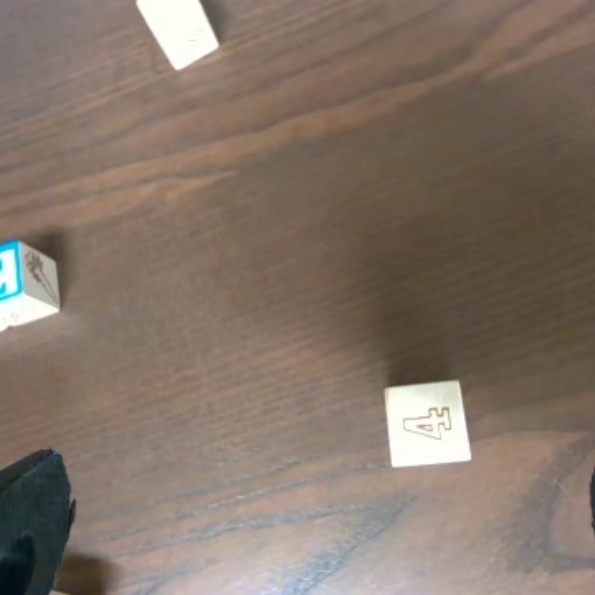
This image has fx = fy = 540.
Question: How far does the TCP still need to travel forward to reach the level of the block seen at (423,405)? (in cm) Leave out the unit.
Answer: 9.8

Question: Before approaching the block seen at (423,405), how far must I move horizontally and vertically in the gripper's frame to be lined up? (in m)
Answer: 0.038 to the right and 0.053 down

